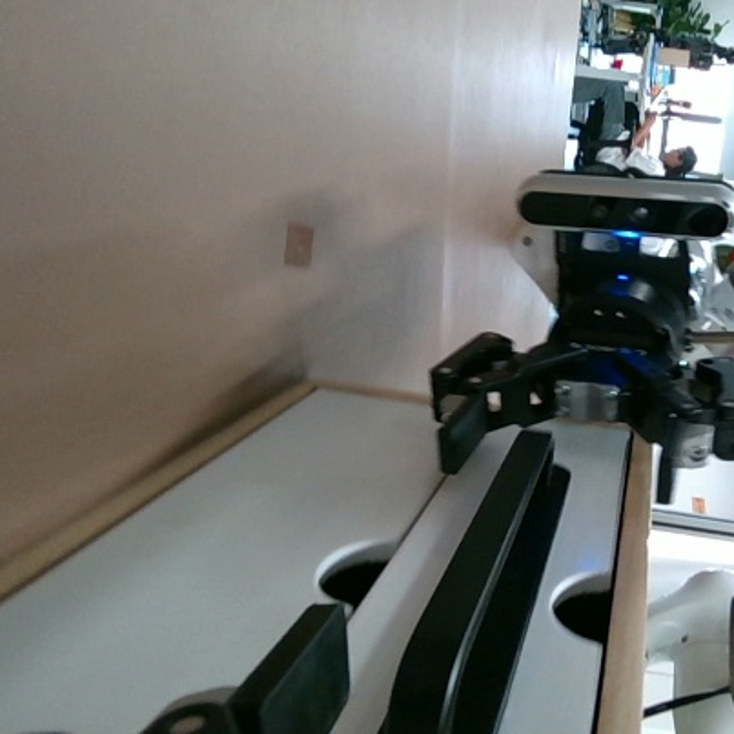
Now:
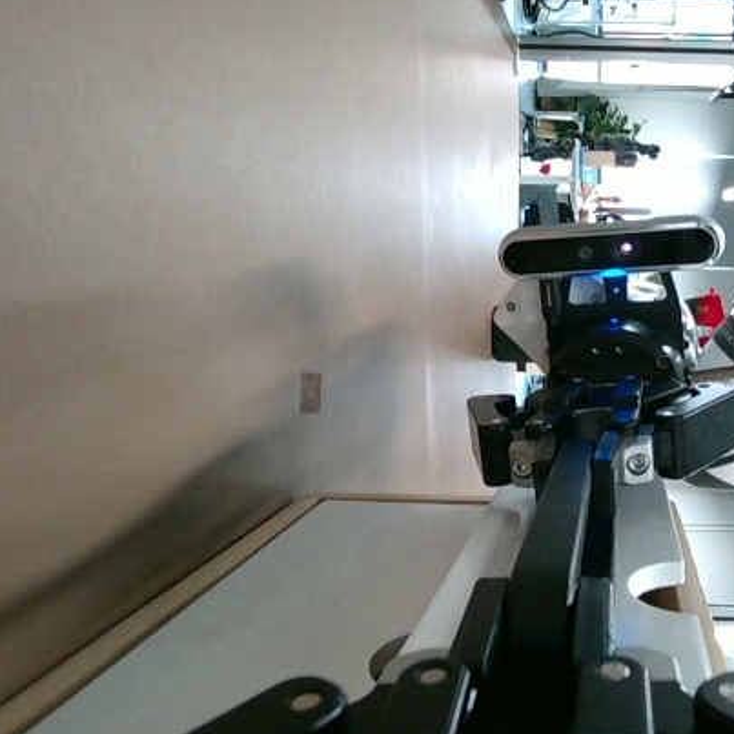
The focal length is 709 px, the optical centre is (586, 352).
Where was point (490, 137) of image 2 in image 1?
[545, 12]
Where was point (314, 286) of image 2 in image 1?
[312, 141]
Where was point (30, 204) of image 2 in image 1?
out of view
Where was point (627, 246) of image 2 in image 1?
moved
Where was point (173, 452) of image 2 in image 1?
[127, 293]
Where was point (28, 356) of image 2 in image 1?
out of view
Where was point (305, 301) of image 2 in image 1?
[300, 156]
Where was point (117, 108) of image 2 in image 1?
out of view
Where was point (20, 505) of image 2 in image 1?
out of view
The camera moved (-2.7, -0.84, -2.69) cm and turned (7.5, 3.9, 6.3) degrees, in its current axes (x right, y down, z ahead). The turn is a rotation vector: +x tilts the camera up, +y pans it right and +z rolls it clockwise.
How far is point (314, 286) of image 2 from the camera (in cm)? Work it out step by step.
Match in image 1: (312, 141)
Lens distortion: small
Without the rotation = (312, 141) rotated by (-7.5, -3.9, -6.3) degrees = (247, 268)
Disparity in x = 247 - 314 = -67 px
Pixels from centre = 247 - 586 = -339 px
Depth = (focal length × move right - pixels from centre × move ahead) / disparity = (709 × (-2.7) - (-339) × (-2.69)) / (-67) = (-1914.3 - 911.91) / (-67) = -2826.21 / (-67) = 42.2 cm
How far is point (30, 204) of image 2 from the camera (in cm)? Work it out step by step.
Match in image 1: out of view, so can't triangulate
Depth ≈ 20.7 cm
